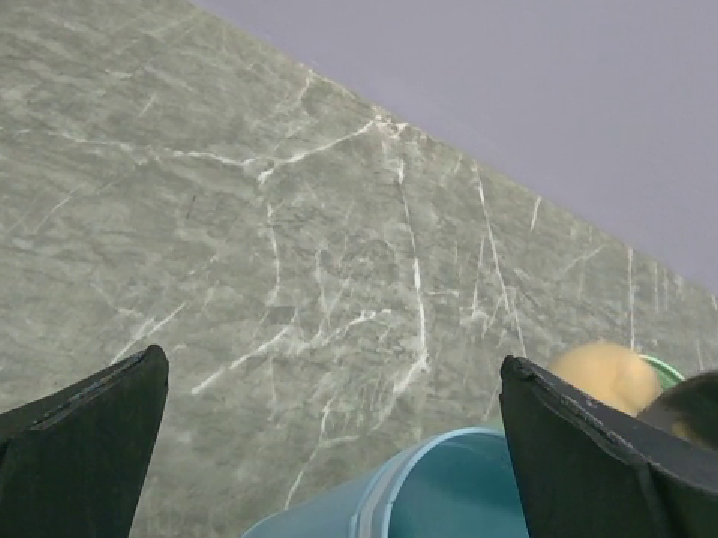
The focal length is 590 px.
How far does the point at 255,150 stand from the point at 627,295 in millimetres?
438

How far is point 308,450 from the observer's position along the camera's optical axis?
348 millimetres

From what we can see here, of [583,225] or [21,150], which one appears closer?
[21,150]

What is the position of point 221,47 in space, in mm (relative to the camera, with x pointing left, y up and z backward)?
(115, 184, -494)

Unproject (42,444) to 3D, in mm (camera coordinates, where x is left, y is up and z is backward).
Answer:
(50, -28, -91)

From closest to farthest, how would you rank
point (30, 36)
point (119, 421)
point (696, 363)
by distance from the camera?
point (119, 421), point (30, 36), point (696, 363)

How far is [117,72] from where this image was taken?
42.1 centimetres

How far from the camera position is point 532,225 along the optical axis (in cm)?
61.3

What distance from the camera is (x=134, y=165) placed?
15.28 inches

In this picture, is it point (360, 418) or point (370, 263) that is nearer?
point (360, 418)

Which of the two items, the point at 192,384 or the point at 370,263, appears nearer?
the point at 192,384

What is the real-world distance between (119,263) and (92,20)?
0.678 feet

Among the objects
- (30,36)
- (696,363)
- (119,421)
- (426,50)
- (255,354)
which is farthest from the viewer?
(696,363)

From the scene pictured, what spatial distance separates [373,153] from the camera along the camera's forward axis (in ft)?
1.744

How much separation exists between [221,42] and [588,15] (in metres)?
0.310

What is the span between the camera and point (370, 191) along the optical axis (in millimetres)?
503

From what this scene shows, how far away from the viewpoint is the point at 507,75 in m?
0.551

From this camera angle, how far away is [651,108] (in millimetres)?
568

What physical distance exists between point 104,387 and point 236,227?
0.975 ft

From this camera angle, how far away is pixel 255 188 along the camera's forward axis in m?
0.436

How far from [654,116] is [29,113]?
0.536 metres

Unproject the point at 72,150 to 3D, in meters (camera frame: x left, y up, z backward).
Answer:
(0.180, 0.074, -0.369)

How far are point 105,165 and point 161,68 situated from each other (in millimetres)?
111
